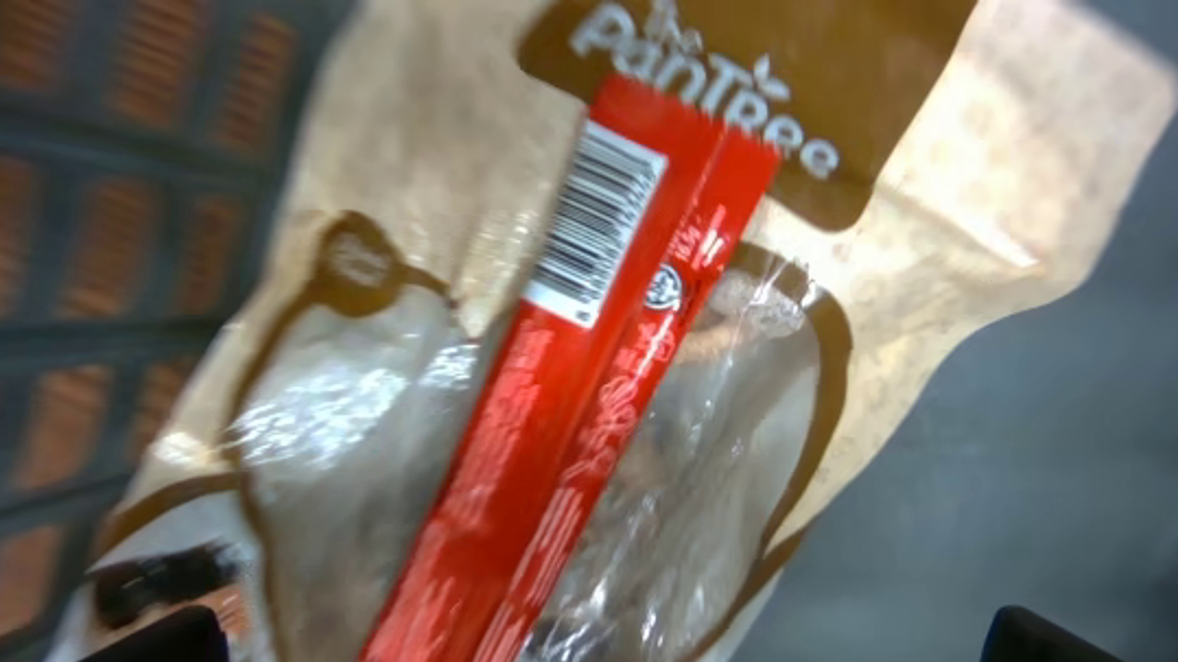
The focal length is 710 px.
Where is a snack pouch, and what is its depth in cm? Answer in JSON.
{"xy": [962, 145], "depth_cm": 12.8}
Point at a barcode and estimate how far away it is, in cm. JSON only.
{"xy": [617, 167], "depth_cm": 12.3}
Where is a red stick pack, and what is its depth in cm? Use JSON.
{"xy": [669, 175], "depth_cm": 12.2}
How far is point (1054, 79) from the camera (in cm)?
13.0
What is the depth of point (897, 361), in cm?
14.4
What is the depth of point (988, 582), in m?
0.161
